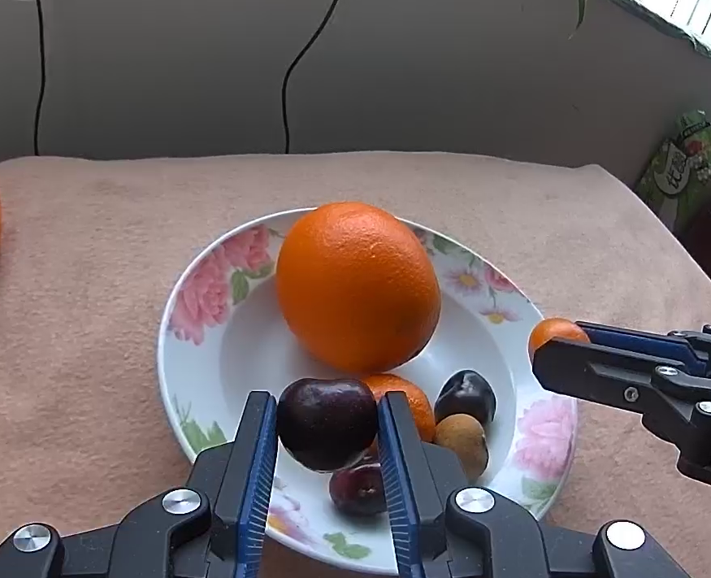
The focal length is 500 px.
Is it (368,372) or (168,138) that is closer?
(368,372)

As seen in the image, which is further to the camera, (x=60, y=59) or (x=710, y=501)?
(x=60, y=59)

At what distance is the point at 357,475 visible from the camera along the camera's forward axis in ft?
0.51

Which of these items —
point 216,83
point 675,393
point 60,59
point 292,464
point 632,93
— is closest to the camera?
point 675,393

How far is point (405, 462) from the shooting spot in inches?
3.59

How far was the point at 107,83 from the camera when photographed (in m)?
0.36

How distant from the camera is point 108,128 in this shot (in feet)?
1.30

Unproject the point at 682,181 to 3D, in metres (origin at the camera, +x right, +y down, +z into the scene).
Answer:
(0.568, -0.180, 0.718)

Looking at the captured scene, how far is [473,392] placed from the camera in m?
0.20

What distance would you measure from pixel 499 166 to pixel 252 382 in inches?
12.18

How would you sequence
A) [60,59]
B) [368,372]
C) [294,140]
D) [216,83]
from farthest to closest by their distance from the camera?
[294,140]
[216,83]
[60,59]
[368,372]

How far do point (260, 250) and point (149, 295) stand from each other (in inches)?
2.25

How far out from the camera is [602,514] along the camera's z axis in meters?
0.20

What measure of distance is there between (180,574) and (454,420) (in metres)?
0.14

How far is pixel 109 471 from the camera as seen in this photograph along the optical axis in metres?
0.16

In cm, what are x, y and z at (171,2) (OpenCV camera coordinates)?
(-14.8, -23.4, 34.0)

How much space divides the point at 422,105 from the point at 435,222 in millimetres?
249

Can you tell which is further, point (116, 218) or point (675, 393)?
point (116, 218)

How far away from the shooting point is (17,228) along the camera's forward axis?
0.735ft

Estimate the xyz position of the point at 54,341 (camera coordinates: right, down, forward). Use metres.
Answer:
(-0.132, 0.024, 0.190)

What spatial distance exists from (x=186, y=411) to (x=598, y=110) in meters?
0.69

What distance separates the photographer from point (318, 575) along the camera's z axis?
15.4 cm

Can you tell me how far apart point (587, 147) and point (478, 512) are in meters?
0.73
